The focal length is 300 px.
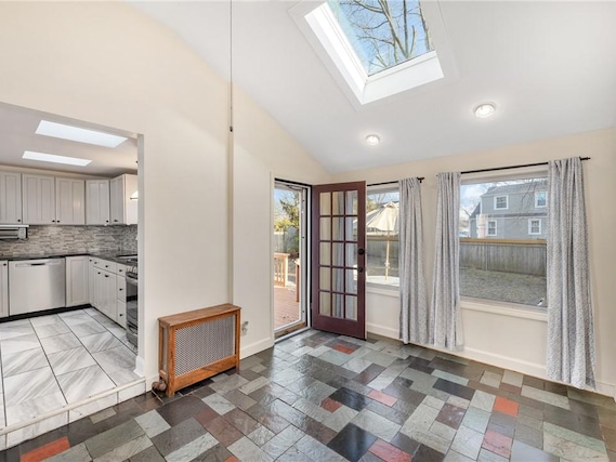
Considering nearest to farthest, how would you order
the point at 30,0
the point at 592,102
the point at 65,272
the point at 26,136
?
the point at 30,0 < the point at 592,102 < the point at 26,136 < the point at 65,272

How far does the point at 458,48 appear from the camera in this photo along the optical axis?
7.67 ft

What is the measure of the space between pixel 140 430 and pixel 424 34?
12.4 feet

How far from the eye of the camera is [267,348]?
3547 mm

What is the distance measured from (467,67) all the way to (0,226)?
6077 mm

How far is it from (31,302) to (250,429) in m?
4.22

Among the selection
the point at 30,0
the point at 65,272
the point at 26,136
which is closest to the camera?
the point at 30,0

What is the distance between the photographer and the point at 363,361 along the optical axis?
3.23m

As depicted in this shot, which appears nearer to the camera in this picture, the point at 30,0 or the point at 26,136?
the point at 30,0

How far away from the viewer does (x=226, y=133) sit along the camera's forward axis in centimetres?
318

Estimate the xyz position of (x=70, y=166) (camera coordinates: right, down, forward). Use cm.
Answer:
(-352, -97, 435)

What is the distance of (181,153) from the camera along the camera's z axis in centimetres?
279

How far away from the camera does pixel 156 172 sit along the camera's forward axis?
2619mm

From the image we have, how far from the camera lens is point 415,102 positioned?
293cm

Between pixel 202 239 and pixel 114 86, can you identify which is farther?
pixel 202 239

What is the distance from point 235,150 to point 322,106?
1047 mm

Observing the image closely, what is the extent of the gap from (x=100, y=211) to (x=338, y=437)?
5004mm

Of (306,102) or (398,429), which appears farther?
(306,102)

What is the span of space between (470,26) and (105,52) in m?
2.72

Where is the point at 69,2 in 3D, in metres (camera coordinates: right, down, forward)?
(-1.71, -1.64, 2.10)

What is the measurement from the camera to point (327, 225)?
14.0 feet

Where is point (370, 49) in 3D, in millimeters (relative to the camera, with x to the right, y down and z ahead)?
(591, -1728, 2896)

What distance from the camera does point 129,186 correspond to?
15.3 feet
